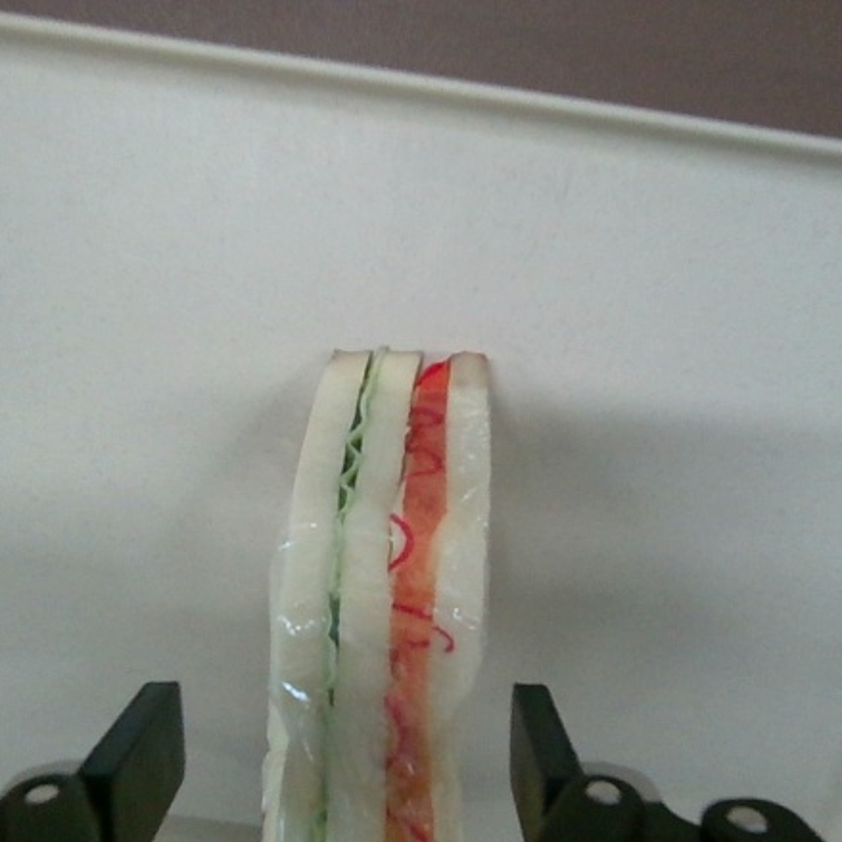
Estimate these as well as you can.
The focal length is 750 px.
- Given the wrist camera frame, should the end effector be moved up or down to point directly at the sandwich at (384,635)?
= up
- distance left right from fingers to the sandwich at (384,635) (millimetres)? A rough figure will do. Digits only. Use signs: + is right.
= +8
- Camera distance of the sandwich at (384,635) (millimetres)? A rough figure will do. Digits only.
= 158
